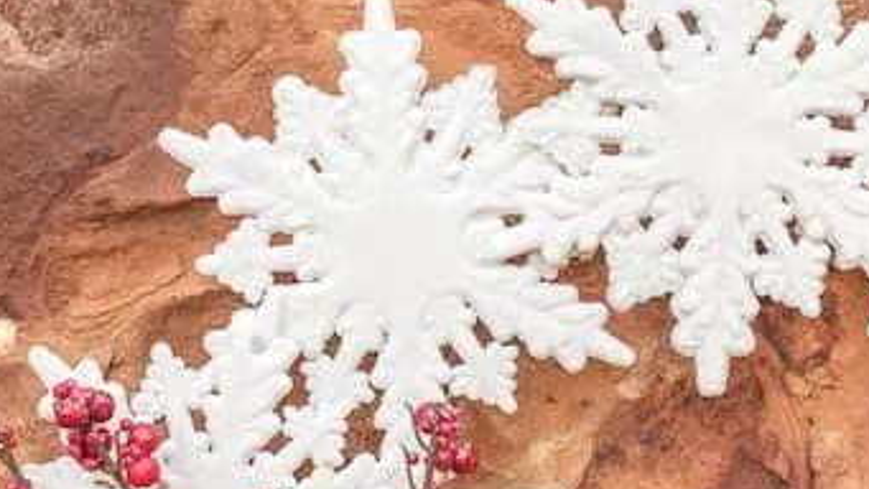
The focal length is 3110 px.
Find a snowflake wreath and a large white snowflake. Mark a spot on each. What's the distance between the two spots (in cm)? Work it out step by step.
Snowflake wreath: pixel (709, 238), depth: about 75.2 cm
Large white snowflake: pixel (391, 238), depth: about 75.4 cm
Difference across the image: about 7.7 cm
Depth difference = 75.4 - 75.2 = 0.2 cm
Straight-line distance = sqrt(difference across the image^2 + depth difference^2) = sqrt(7.7^2 + 0.2^2) = 7.7 cm
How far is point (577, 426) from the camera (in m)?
0.772
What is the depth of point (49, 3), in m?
0.761
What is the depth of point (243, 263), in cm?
75.4
